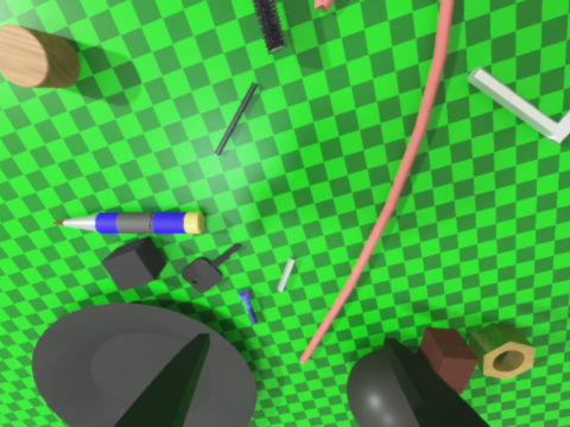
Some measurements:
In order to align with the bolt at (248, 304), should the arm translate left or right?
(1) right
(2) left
(2)
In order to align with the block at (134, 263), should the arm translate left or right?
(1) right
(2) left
(2)
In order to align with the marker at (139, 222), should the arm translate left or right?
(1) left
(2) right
(1)
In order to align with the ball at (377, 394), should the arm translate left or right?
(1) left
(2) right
(2)
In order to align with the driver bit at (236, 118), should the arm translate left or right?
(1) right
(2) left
(2)
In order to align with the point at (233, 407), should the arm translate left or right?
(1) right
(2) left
(2)
